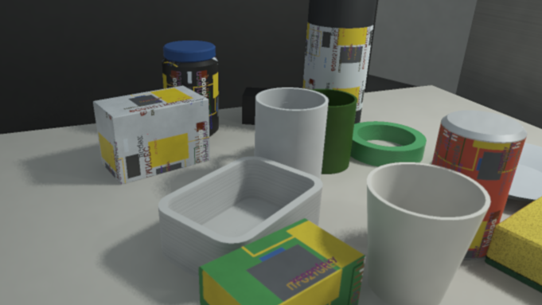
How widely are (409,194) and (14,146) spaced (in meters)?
0.514

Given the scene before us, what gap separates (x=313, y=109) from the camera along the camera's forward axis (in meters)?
0.465

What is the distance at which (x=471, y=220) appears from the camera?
31.5 cm

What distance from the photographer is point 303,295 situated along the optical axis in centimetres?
30.1

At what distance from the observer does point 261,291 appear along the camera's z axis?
29.7 cm

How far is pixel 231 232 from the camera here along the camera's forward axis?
440mm

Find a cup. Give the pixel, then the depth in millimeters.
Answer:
(417, 241), 323 millimeters

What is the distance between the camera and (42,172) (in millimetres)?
542

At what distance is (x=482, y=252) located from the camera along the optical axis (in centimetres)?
41.7

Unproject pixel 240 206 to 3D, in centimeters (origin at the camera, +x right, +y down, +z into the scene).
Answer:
(-3.2, 5.8, 48.4)

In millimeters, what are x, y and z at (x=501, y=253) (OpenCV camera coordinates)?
(198, 87, 404)

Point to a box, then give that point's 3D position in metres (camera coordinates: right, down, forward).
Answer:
[152, 132], at (-0.137, -0.023, 0.523)

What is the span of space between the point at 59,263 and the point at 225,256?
6.56 inches

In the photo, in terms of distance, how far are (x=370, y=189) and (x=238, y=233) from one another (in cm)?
15.0

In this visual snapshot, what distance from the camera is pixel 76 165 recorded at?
562 millimetres
